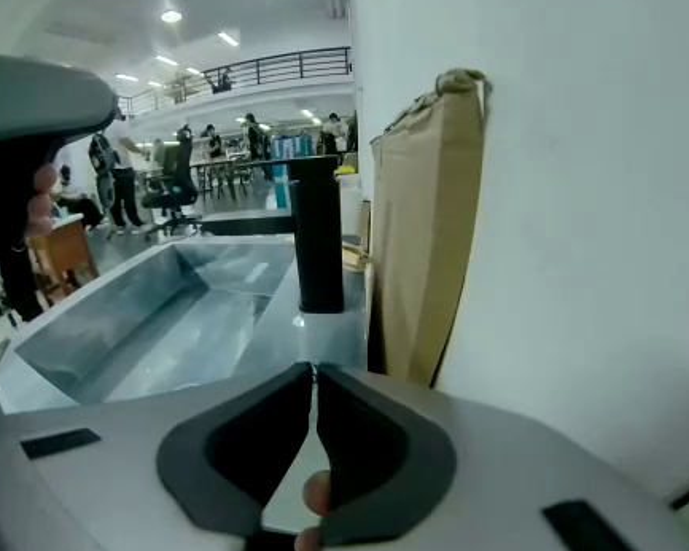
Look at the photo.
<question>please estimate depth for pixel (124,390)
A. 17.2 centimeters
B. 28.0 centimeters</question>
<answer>B. 28.0 centimeters</answer>
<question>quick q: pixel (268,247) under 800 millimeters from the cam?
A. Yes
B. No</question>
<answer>A. Yes</answer>
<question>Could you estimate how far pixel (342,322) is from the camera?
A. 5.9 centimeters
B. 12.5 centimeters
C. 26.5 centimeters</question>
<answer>C. 26.5 centimeters</answer>
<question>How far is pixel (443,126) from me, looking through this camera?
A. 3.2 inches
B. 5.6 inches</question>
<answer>A. 3.2 inches</answer>
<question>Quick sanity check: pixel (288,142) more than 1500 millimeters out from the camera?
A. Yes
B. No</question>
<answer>A. Yes</answer>
